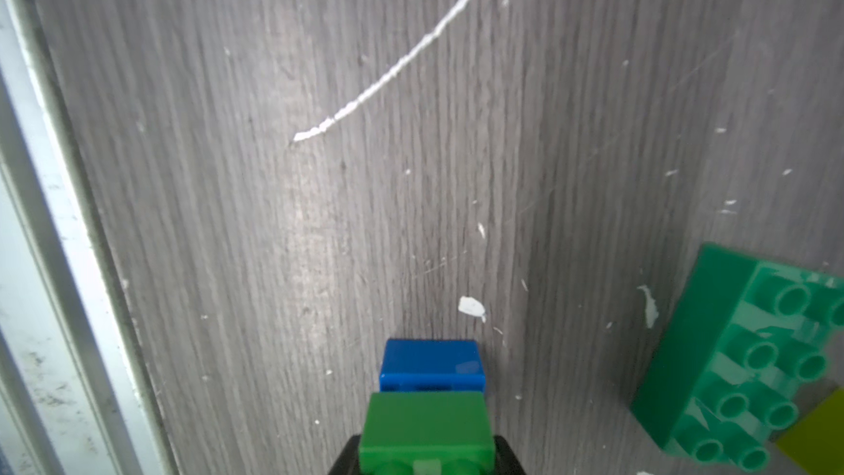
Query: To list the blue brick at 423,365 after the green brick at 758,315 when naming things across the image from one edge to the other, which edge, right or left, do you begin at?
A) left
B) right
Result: B) right
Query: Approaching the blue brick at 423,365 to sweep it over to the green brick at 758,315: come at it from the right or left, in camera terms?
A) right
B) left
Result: B) left
